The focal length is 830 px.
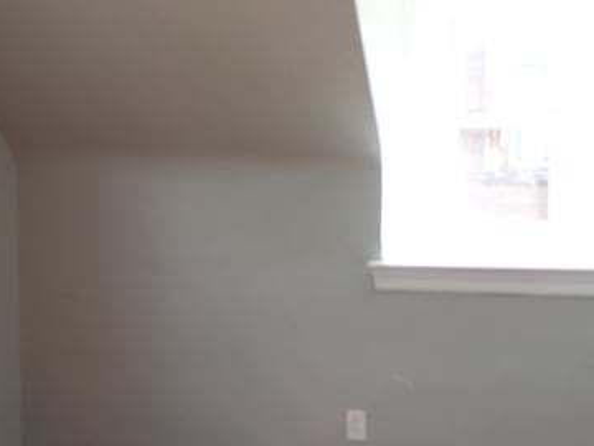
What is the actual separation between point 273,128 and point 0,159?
1.07 meters

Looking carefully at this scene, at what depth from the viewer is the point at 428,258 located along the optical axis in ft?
9.16

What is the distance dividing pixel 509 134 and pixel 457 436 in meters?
1.06

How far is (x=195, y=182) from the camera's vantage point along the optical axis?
2.92m

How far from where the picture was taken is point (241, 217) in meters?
2.89

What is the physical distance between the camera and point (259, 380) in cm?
291

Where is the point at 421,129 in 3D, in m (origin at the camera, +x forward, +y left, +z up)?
(2.96, -0.45, 0.34)

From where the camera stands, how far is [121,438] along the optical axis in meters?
3.09

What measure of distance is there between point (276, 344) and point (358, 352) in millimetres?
296

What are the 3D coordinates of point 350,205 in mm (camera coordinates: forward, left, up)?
(2775, -180, 58)

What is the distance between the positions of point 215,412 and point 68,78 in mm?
1265

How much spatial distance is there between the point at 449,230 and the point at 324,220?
49 cm

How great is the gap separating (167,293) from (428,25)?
1335 mm

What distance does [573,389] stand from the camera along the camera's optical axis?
2614 mm

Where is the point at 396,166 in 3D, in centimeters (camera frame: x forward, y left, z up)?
(288, -35, 20)

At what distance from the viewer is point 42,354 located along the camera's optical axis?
10.4 ft

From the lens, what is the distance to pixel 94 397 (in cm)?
311

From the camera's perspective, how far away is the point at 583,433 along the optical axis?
262 centimetres

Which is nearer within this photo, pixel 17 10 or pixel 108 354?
pixel 17 10

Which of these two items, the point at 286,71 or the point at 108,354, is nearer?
the point at 286,71
